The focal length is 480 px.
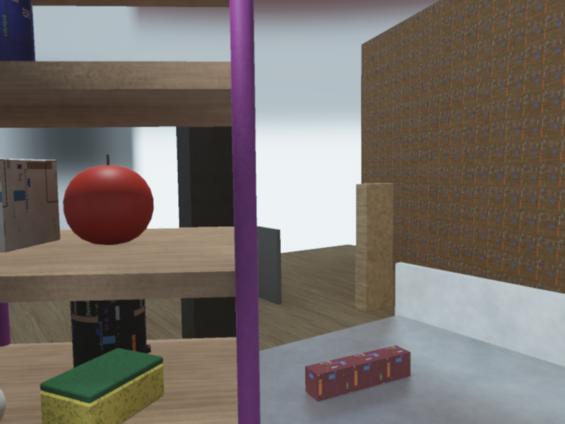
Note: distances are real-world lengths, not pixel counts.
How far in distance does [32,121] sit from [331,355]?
0.689 meters

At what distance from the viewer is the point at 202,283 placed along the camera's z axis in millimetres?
326

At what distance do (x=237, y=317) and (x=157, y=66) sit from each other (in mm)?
175

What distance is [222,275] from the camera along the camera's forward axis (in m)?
0.327

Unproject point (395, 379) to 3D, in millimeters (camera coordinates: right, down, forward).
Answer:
(196, 290, 833)

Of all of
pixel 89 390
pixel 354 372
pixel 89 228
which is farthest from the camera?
pixel 354 372

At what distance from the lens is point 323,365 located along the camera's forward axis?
31.12 inches

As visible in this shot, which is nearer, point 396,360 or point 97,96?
point 97,96

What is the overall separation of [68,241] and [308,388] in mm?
474

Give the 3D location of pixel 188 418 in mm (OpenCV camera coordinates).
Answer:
(-79, 174, 405)

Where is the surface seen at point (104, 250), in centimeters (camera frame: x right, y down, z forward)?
(-15.6, 3.4, 42.0)

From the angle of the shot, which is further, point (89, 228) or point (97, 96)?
point (89, 228)

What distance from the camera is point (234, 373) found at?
1.622 feet

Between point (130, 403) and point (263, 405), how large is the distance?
15.23 inches

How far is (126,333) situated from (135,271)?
0.182 m

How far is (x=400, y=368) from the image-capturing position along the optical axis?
2.746ft

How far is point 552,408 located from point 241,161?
27.20 inches

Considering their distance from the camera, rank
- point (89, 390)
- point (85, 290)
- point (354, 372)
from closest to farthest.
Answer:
point (85, 290) < point (89, 390) < point (354, 372)

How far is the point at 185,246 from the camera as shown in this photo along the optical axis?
439 mm

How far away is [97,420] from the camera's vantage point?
0.372m

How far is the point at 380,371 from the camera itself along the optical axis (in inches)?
32.15

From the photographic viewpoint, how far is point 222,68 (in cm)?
31.5

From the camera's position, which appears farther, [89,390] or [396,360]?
[396,360]
